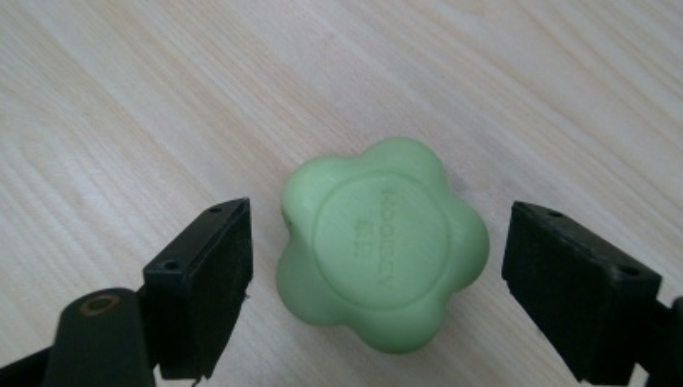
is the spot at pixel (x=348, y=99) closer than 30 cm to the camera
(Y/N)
Y

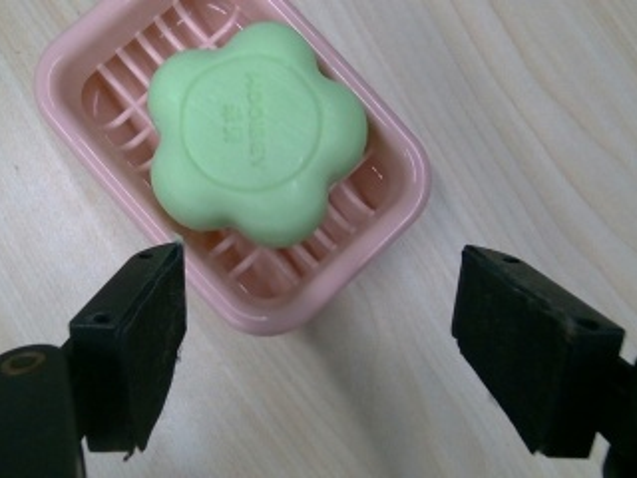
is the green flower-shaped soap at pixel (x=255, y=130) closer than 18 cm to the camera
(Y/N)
Y

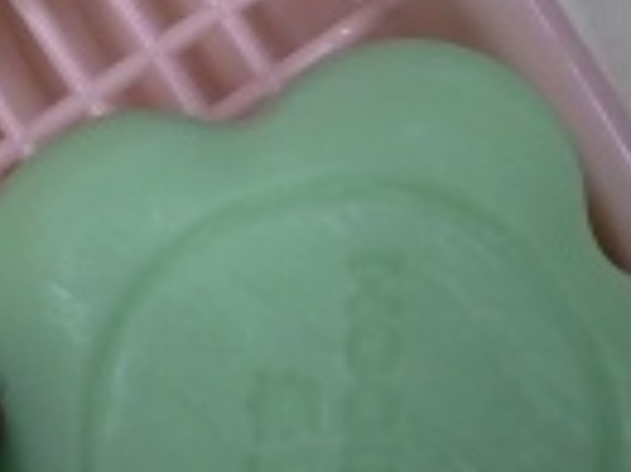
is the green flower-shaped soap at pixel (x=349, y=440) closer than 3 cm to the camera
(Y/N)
N

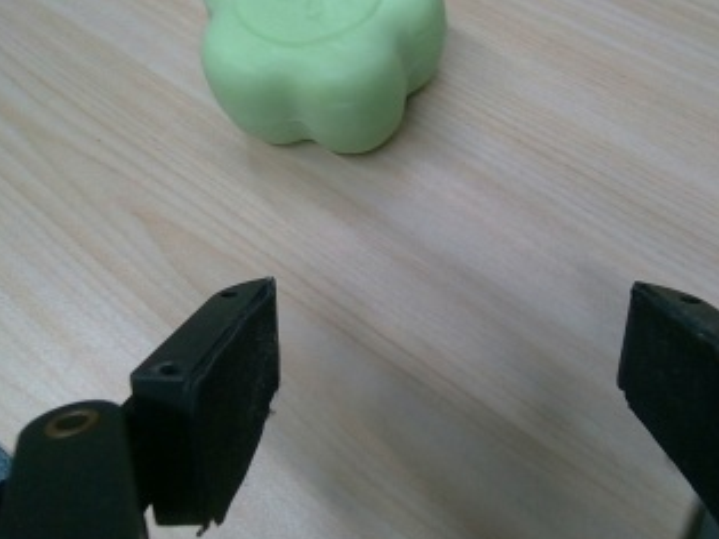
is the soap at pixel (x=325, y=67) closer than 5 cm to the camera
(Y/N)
N

